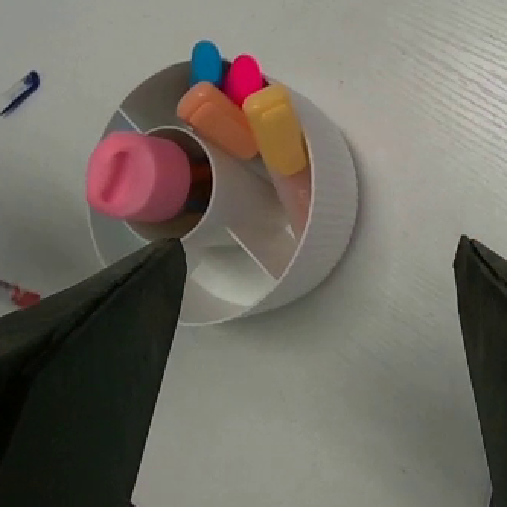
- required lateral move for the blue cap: left
